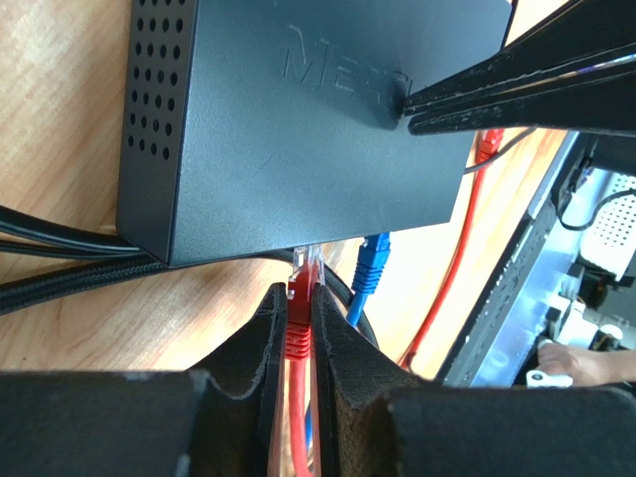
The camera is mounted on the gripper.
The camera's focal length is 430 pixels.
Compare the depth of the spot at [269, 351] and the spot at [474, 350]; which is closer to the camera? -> the spot at [269, 351]
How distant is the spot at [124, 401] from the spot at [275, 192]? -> approx. 3.3 inches
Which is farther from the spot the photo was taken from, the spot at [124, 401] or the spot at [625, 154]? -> the spot at [625, 154]
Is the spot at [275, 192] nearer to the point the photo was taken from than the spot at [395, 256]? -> yes
